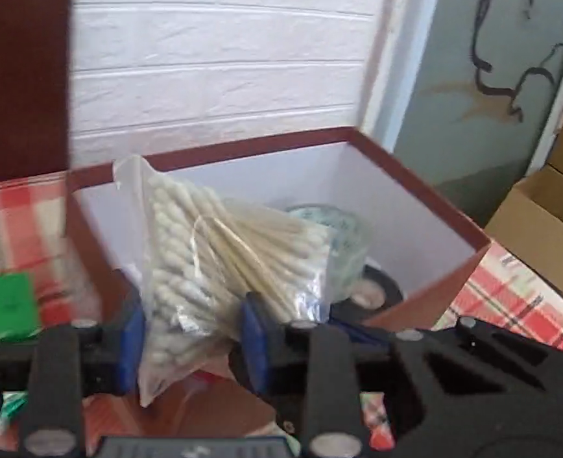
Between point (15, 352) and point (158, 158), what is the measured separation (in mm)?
266

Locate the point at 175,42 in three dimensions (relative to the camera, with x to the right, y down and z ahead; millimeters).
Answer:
(-117, -214, 515)

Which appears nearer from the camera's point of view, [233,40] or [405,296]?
[405,296]

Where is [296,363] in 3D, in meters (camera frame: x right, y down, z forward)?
(0.004, 0.029, 0.102)

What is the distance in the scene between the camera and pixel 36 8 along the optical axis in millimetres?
373

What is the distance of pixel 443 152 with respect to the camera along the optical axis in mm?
1011

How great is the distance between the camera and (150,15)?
47.6cm

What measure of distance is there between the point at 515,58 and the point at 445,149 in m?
0.31

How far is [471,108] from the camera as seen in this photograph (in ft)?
3.24

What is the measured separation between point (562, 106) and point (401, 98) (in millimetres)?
894

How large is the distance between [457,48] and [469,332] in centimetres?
79.0

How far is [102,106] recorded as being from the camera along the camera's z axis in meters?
0.50

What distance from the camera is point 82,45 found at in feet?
1.46

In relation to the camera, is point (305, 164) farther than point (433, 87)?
No

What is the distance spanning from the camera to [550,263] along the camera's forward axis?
3.581ft

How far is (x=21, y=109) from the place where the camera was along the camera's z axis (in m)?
0.42

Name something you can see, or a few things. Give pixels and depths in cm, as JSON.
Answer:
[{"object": "open brown box", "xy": [430, 218], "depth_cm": 41.7}, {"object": "black tape roll", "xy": [375, 290], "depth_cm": 42.7}]

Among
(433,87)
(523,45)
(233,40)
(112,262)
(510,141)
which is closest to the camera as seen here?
(112,262)
